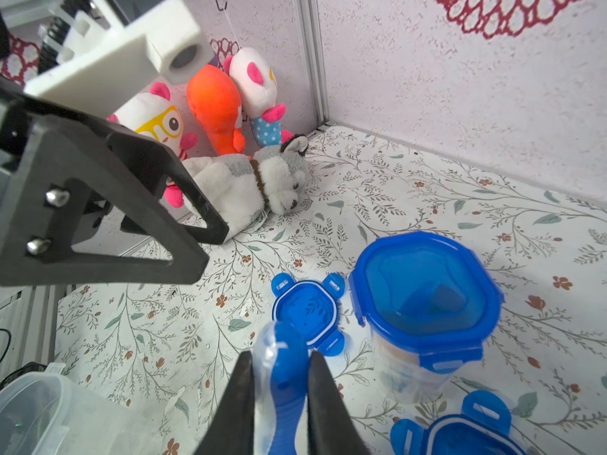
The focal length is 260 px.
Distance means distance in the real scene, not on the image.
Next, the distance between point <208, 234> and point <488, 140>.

502 millimeters

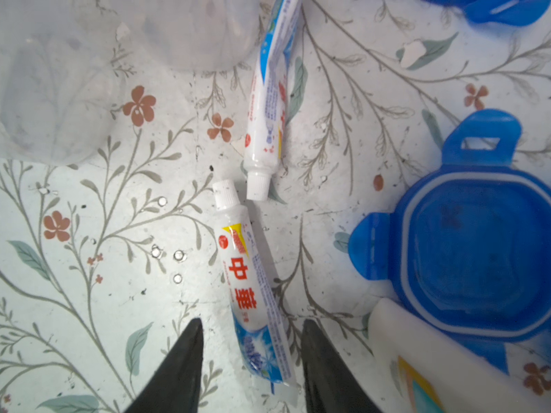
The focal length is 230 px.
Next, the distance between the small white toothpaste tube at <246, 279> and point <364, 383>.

89 millimeters

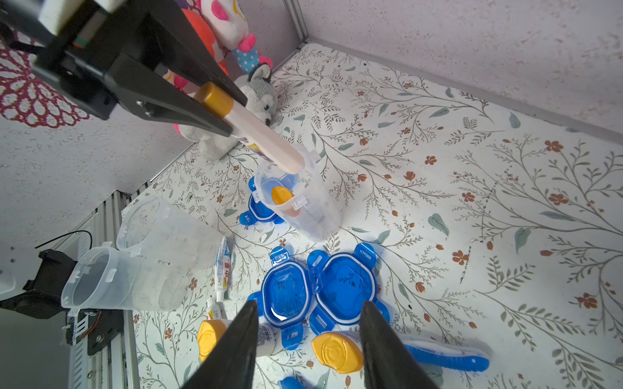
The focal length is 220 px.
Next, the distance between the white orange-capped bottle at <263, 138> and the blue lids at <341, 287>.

224 millimeters

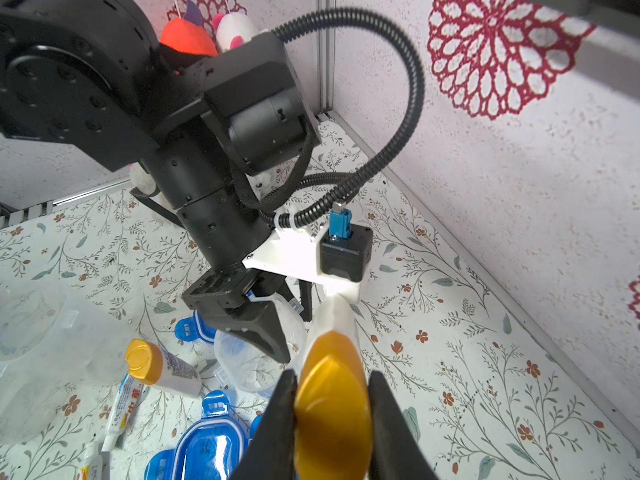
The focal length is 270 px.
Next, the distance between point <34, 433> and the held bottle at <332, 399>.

462 millimeters

